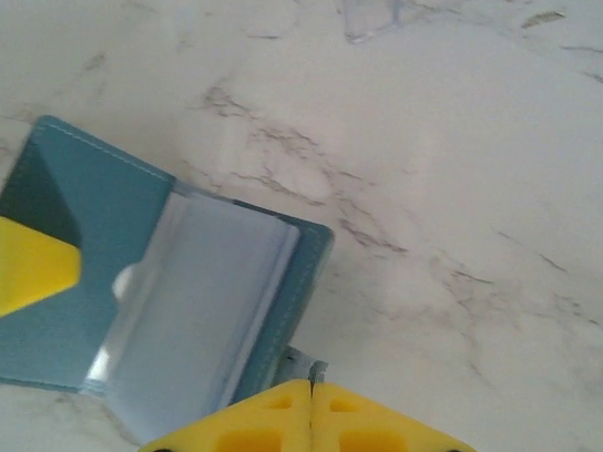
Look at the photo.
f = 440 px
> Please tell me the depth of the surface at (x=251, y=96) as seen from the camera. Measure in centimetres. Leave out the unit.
20.8
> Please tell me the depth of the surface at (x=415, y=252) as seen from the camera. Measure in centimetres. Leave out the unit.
16.5
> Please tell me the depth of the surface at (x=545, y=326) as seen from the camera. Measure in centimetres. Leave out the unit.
14.5
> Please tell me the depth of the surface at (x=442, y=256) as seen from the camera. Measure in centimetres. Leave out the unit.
16.1
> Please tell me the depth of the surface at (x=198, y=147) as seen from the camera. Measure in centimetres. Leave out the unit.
21.0
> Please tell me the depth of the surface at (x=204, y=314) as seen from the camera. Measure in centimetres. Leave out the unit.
15.3
